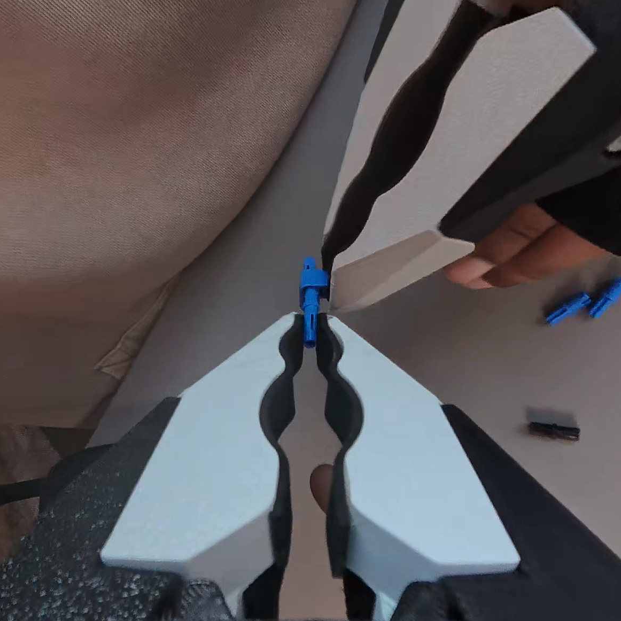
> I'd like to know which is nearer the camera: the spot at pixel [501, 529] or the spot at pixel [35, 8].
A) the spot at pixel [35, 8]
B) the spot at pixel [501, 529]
B
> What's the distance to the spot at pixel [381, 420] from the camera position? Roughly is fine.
3 inches.
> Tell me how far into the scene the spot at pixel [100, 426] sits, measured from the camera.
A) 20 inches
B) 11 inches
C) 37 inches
B
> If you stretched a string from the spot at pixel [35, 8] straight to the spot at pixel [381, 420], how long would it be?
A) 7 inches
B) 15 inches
A
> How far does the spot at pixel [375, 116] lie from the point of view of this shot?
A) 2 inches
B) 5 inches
B
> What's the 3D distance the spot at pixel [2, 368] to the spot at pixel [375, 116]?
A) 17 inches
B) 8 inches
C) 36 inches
B
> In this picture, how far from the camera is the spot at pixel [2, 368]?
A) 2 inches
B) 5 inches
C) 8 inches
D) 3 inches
C
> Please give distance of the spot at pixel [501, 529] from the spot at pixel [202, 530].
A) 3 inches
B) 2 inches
B
